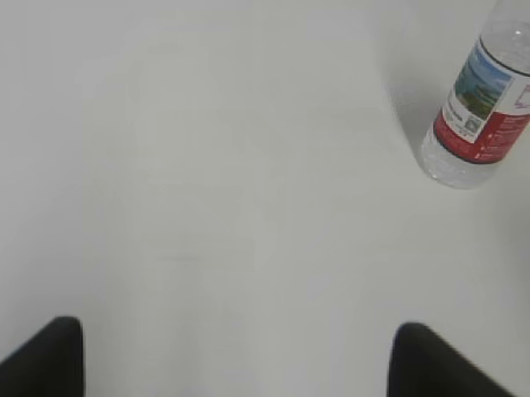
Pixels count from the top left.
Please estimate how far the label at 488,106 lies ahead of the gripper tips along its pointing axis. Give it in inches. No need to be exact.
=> 12 inches.
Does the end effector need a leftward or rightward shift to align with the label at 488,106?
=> Pretty sure it's right.
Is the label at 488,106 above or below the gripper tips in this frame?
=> The label at 488,106 appears above the gripper tips in the frame.
